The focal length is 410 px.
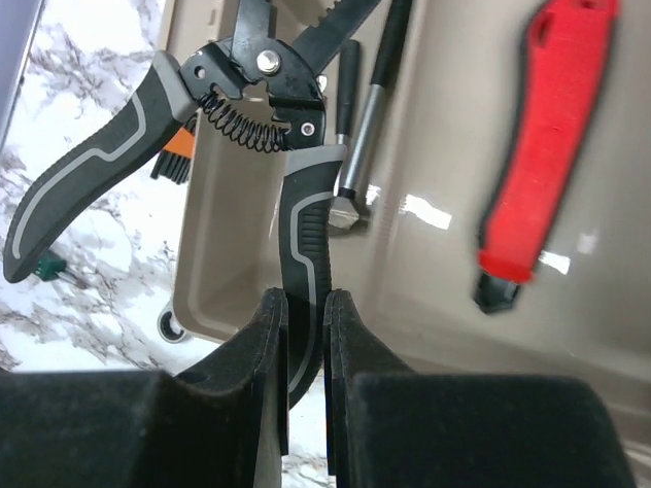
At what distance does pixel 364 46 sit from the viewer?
351mm

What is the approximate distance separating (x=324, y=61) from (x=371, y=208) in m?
0.221

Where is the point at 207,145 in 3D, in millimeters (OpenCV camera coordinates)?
(-81, -68, 278)

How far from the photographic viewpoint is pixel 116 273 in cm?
42.4

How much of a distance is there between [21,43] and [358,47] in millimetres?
433

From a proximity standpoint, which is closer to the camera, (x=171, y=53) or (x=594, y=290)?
(x=594, y=290)

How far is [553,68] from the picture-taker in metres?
0.177

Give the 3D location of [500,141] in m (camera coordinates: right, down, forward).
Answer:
(0.087, -0.051, 0.199)

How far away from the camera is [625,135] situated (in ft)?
0.605

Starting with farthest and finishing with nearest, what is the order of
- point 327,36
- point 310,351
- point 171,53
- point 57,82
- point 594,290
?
point 57,82
point 171,53
point 594,290
point 310,351
point 327,36

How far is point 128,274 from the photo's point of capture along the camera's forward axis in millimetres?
420

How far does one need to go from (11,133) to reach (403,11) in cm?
45.2

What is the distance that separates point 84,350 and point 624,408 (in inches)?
18.67

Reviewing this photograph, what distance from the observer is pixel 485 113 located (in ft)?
0.657

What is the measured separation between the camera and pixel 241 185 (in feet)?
1.052

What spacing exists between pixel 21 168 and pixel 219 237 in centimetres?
32.2

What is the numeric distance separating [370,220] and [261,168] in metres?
0.103

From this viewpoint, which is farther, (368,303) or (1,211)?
(1,211)

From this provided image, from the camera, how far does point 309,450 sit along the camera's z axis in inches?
14.41

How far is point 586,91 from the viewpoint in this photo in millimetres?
174

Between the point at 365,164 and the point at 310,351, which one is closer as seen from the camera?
the point at 310,351

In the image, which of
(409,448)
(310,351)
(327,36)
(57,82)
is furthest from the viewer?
(57,82)

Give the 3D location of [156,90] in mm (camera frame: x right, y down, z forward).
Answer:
(-56, -51, 132)
